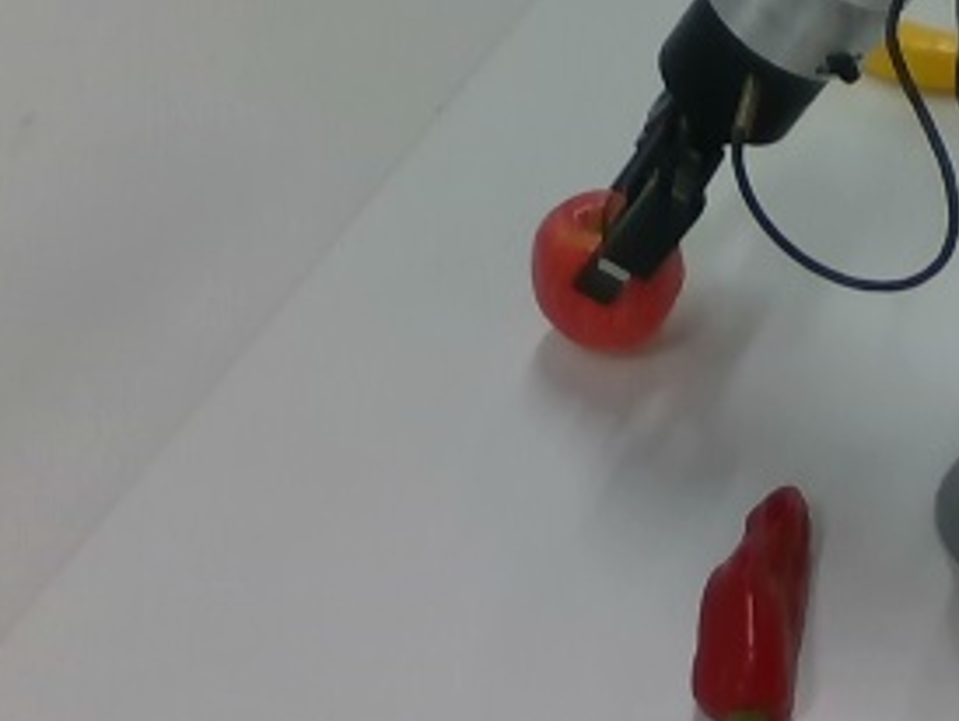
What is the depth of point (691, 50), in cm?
98.5
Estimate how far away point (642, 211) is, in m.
0.989
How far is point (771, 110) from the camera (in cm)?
98.5
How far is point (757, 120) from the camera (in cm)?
98.9
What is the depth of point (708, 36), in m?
0.976
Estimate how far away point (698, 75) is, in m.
0.983
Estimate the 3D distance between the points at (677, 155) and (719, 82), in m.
0.045
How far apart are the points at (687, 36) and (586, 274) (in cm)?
14.0
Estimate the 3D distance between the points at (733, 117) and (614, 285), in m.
0.115
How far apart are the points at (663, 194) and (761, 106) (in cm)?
6.0
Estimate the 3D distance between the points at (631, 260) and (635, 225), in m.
0.026
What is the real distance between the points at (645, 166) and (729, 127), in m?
0.055
